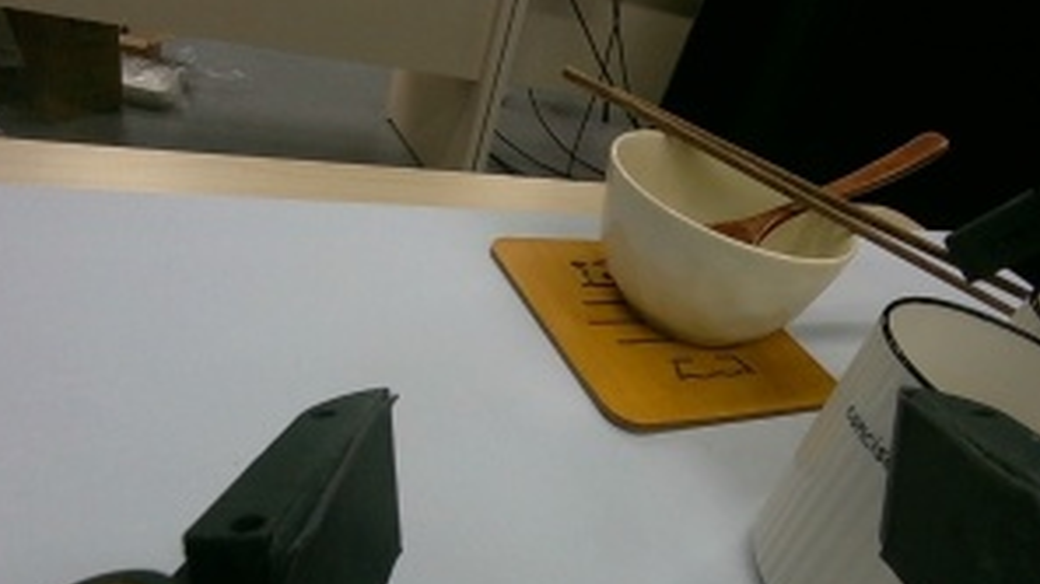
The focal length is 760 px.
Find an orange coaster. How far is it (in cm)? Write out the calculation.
Pixel: (660, 382)
Opposite edges: (515, 289), (777, 415)
Span in the image = √((777 - 515)² + (415 - 289)²) = 291 px
Actual span ≈ 13.0 cm
Depth = focal length × actual span / span in the image = 760 × 13.0 / 291 = 34.0 cm
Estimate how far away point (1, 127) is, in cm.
152.2
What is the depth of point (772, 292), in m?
0.316
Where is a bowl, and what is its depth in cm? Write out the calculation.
Pixel: (712, 288)
Opposite edges: (603, 200), (804, 306)
Span in the image = √((804 - 603)² + (306 - 200)²) = 227 px
Actual span ≈ 9.9 cm
Depth = focal length × actual span / span in the image = 760 × 9.9 / 227 = 33.1 cm
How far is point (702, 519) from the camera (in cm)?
27.0
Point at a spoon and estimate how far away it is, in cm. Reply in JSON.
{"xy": [887, 169], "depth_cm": 37.8}
